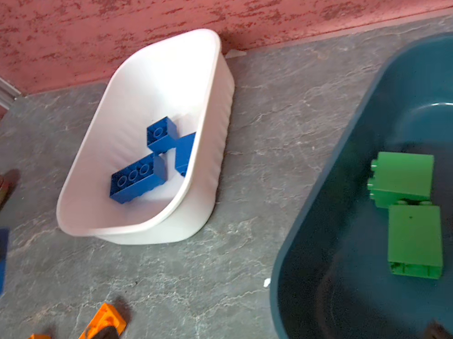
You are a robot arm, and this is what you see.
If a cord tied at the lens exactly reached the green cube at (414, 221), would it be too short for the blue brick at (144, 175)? yes
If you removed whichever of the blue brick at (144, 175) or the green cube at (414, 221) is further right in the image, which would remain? the blue brick
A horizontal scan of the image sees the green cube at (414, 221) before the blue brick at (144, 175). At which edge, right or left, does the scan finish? left
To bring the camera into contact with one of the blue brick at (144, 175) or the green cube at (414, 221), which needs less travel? the green cube
